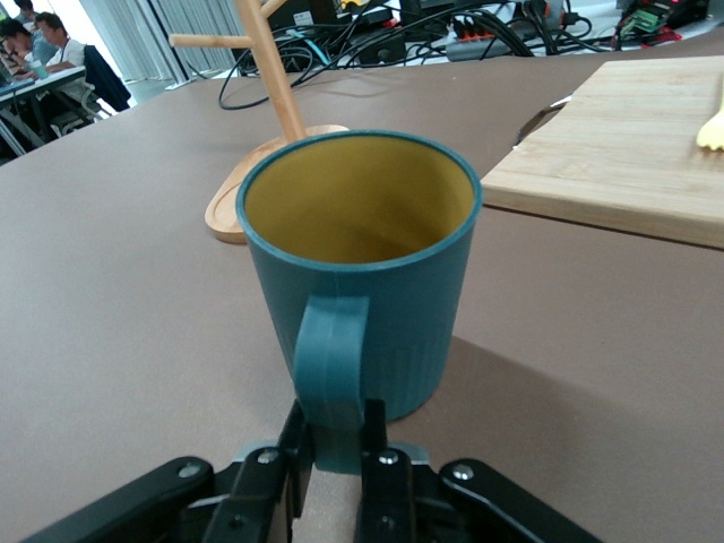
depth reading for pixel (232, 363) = 25.0 cm
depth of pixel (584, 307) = 21.5 cm
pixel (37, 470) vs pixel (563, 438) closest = pixel (563, 438)
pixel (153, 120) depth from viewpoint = 84.9 cm
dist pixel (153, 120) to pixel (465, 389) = 87.3 cm
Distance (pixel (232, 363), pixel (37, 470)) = 10.9 cm
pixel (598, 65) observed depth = 45.8 cm
